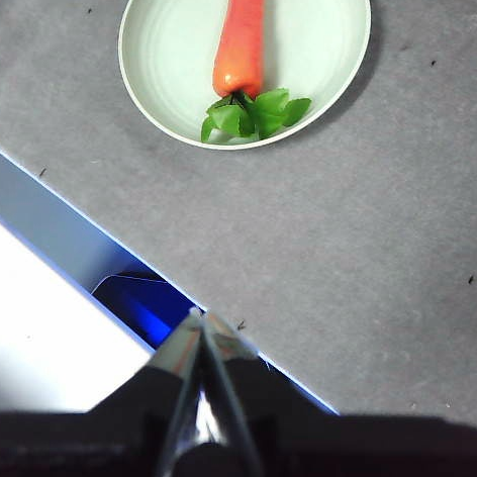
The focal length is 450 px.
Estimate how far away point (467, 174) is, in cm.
32.6
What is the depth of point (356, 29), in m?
0.35
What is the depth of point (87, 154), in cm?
39.5
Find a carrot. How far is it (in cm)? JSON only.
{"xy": [239, 60], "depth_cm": 33.9}
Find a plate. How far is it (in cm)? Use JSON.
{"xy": [317, 34], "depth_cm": 36.8}
